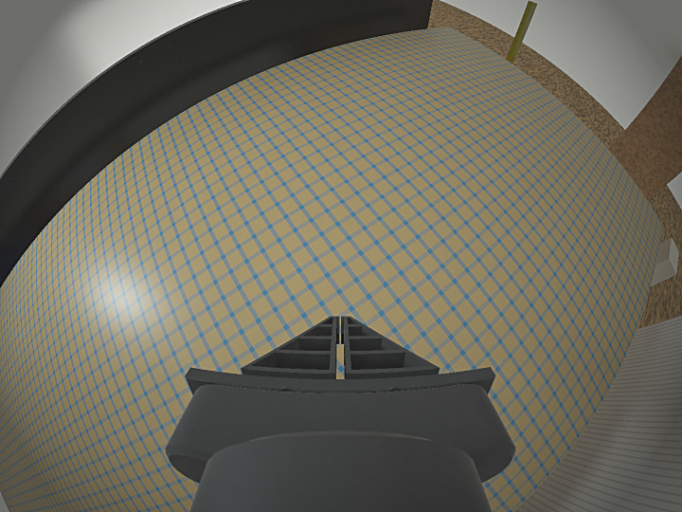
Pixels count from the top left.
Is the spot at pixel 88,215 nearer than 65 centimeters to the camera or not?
yep
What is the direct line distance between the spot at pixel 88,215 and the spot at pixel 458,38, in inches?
32.2
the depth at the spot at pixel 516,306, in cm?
23.2
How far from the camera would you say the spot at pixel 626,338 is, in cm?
20.6
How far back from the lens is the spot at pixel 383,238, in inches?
10.2
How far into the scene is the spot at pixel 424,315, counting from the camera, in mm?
232
